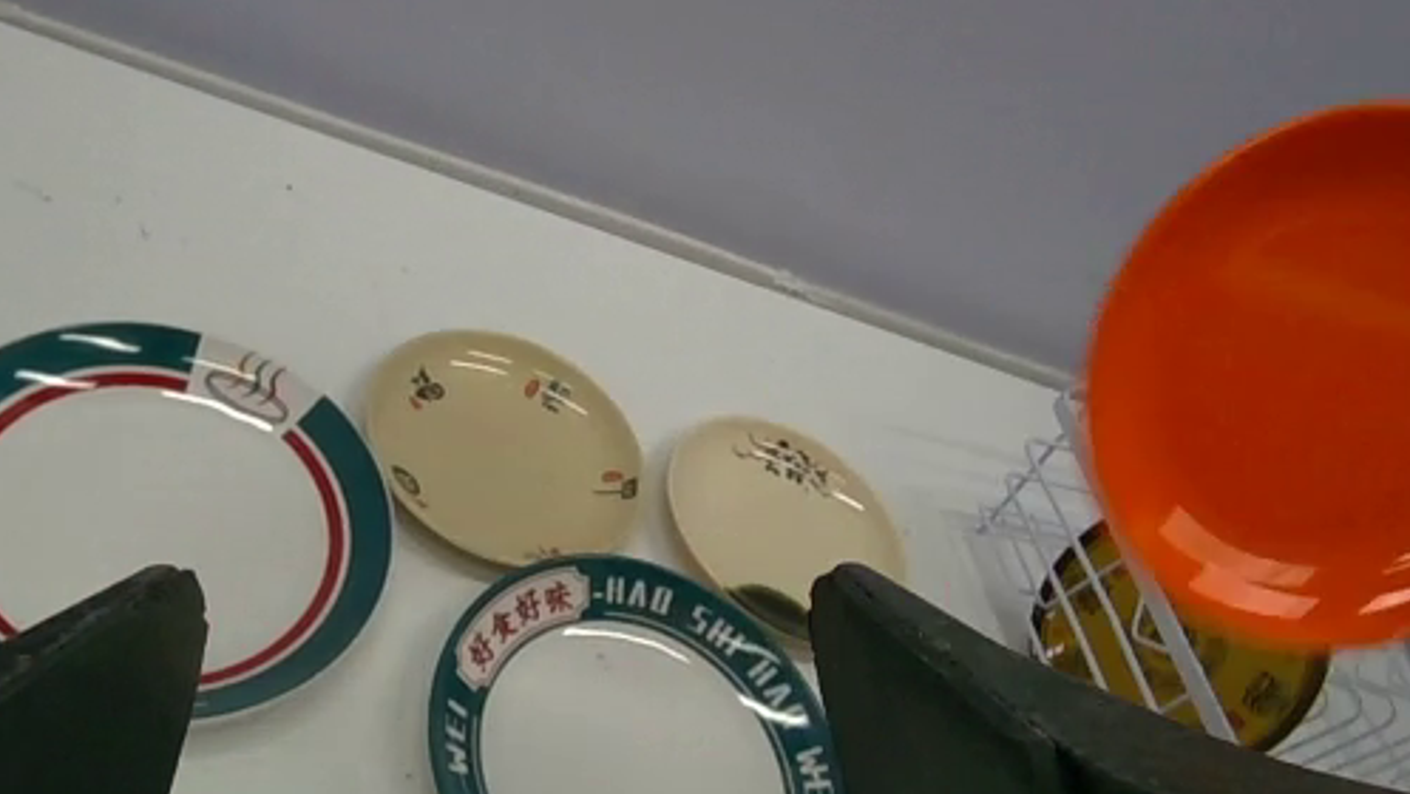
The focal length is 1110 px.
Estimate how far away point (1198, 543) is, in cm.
30.9
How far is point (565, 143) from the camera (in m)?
0.72
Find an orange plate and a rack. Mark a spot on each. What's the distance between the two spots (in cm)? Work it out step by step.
Orange plate: at (1269, 353), depth: about 29.9 cm
Rack: at (1377, 721), depth: about 73.5 cm
Difference across the image: about 41.2 cm
Depth difference = 73.5 - 29.9 = 43.6 cm
Total distance = sqrt(difference across the image^2 + depth difference^2) = sqrt(41.2^2 + 43.6^2) = 60.0 cm
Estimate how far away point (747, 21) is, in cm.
65.5
